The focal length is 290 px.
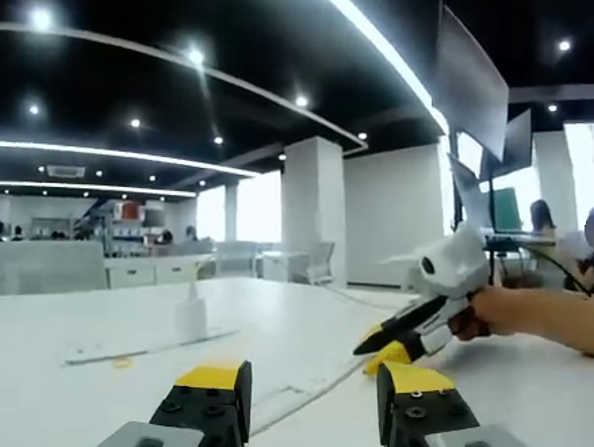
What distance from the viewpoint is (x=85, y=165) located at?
4775mm

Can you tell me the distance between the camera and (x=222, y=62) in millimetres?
2737

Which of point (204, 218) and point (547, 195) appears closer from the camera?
point (547, 195)

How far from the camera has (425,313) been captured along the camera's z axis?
0.32 meters

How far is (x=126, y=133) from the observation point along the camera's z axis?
12.770 ft

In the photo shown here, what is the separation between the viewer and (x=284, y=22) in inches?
87.19

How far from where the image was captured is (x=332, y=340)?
412 mm

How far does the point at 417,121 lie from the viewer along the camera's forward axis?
4.12 metres

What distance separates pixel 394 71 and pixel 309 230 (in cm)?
265.9

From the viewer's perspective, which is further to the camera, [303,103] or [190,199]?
[190,199]

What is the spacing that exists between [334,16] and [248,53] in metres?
0.99

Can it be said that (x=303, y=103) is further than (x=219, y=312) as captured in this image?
Yes

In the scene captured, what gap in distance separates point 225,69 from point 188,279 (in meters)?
2.29

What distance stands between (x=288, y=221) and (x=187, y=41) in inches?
125.84

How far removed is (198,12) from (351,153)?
4.02 meters

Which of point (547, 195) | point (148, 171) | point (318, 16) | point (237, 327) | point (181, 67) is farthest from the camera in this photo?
point (148, 171)

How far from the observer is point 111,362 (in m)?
0.29

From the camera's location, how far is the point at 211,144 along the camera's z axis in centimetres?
483.5

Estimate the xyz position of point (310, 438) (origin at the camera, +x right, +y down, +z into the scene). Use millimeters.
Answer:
(9, 176, 189)

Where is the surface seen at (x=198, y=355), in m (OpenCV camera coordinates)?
(-0.138, 0.178, 0.349)

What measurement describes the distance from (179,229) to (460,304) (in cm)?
639.0

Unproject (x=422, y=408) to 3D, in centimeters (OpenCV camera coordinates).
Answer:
(3.7, 5.5, 6.7)

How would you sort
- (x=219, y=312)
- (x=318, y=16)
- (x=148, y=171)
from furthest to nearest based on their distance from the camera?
(x=148, y=171)
(x=318, y=16)
(x=219, y=312)
